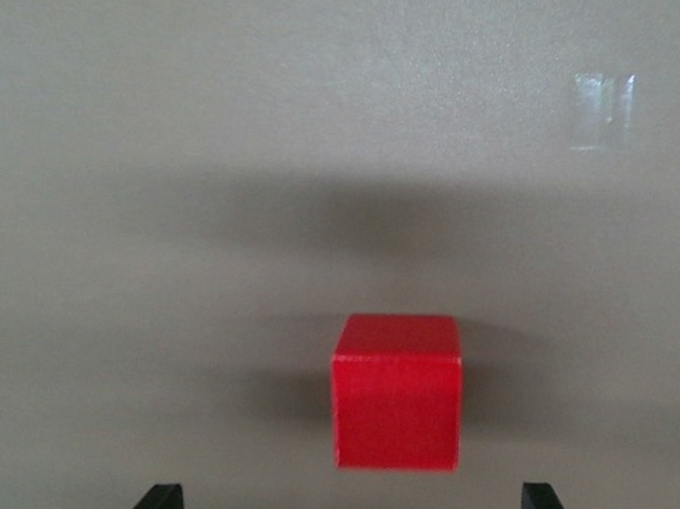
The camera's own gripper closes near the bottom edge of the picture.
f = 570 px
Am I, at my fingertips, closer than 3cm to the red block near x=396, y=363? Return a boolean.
False
